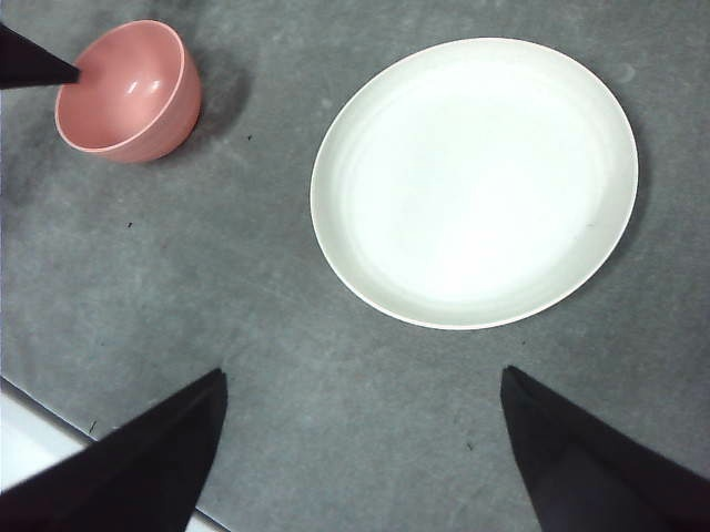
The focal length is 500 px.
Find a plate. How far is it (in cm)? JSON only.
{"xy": [474, 180], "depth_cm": 33.8}
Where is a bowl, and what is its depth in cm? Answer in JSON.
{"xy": [131, 108], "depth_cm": 44.2}
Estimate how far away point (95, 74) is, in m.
0.425
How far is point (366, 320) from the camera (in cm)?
32.9
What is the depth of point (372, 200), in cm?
35.3
